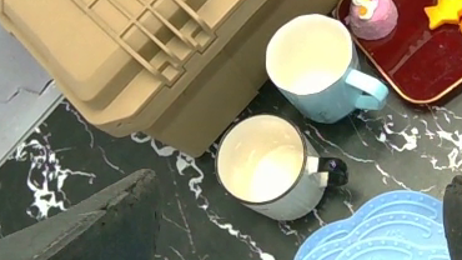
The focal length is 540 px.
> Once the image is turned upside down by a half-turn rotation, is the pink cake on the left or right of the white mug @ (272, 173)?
left
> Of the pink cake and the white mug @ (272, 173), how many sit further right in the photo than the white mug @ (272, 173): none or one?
one
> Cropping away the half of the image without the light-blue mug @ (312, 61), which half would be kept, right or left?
right
